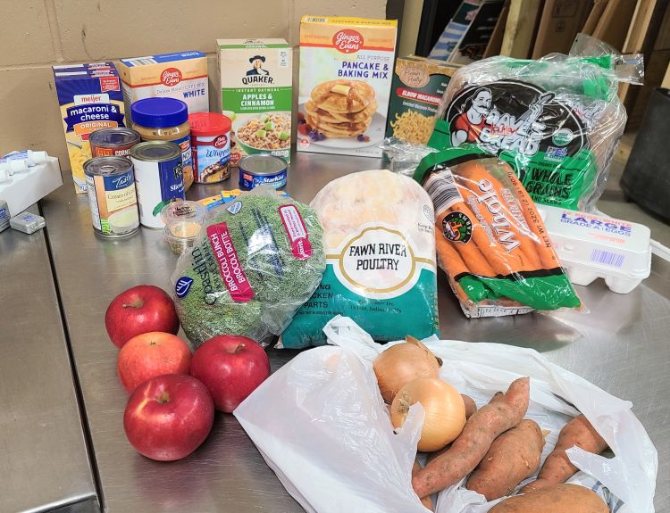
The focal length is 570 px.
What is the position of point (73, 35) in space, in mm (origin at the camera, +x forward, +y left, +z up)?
(1253, 577, 489)

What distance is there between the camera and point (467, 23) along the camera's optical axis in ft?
6.84

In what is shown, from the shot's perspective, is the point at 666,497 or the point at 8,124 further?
the point at 8,124

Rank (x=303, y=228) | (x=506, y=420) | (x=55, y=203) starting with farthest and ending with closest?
(x=55, y=203) → (x=303, y=228) → (x=506, y=420)

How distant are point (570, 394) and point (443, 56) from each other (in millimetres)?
1653

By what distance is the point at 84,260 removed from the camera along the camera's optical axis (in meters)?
1.06

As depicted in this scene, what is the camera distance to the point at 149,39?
1.34 metres

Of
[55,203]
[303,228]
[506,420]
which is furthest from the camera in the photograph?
[55,203]

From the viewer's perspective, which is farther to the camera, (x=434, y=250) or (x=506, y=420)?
(x=434, y=250)

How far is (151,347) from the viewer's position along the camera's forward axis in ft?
2.50

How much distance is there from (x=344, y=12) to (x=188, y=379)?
3.86 feet

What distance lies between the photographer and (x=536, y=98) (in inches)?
47.1

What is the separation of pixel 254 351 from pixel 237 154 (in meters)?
0.75

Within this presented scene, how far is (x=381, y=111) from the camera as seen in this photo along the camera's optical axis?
1436mm

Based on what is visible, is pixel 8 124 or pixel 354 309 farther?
pixel 8 124

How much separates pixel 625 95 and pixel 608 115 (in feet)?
1.76

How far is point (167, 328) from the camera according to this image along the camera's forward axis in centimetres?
84

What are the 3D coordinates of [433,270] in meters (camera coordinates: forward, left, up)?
(0.91, -0.16, -0.02)

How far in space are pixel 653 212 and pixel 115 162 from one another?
1.23 meters

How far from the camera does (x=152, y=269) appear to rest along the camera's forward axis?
41.3 inches

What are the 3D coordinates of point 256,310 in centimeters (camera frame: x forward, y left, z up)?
(83, 11, -8)

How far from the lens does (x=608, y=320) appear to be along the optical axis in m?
1.03

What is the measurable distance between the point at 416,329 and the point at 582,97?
2.20 ft
